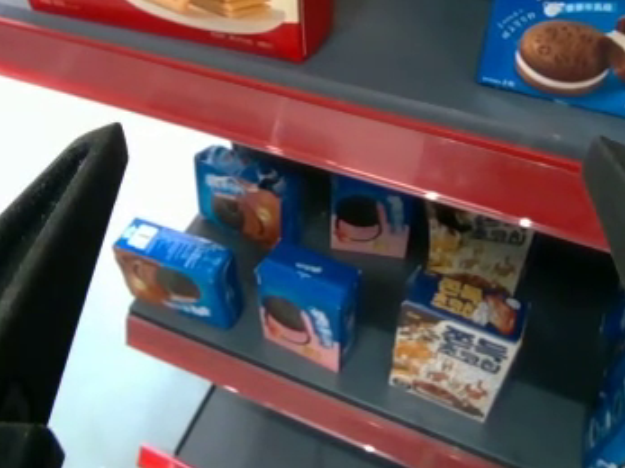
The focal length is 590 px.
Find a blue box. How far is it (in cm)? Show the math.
Location: (177, 267)
Edge pixels: (113, 247), (240, 293)
Apparent span = √((240 − 113)² + (293 − 247)²) = 135 px
True span ≈ 15.2 cm
Depth = focal length × true span ÷ apparent span = 590 × 15.2 ÷ 135 = 66.4 cm
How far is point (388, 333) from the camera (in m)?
0.674
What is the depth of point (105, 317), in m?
1.221
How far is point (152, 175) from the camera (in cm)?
147.7
